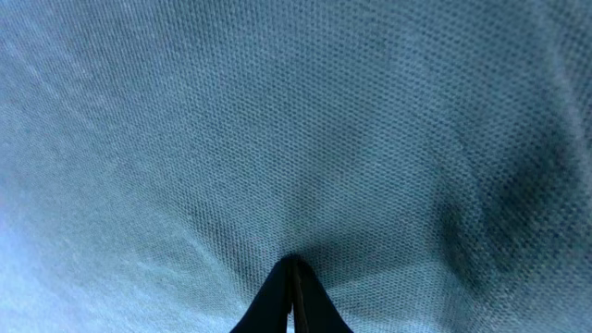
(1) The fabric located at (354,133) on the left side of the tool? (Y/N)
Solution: N.
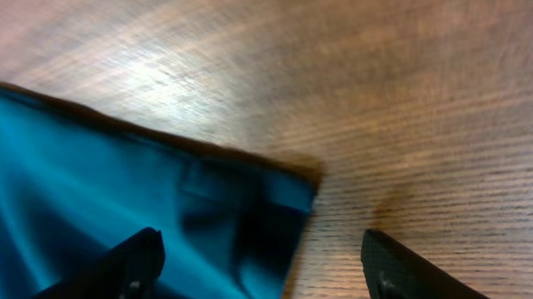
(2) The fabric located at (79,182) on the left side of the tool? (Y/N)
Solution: Y.
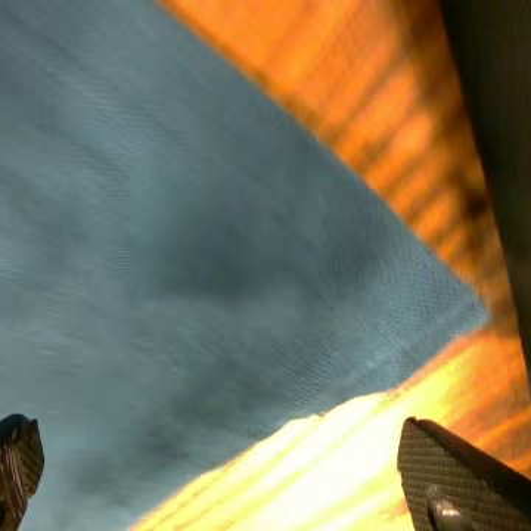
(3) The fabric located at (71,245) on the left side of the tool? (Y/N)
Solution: Y.
